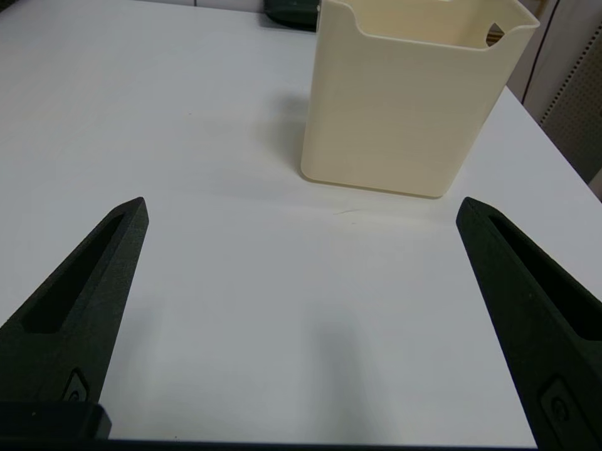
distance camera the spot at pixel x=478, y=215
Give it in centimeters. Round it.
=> About 13 cm from the camera.
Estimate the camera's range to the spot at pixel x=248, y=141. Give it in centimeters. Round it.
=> Roughly 35 cm.
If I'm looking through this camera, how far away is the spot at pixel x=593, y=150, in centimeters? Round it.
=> I'd say 118 cm.
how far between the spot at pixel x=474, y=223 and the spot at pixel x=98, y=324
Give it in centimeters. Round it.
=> Close to 11 cm.
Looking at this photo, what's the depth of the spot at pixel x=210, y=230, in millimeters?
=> Its depth is about 272 mm.
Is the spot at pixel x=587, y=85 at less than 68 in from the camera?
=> Yep.
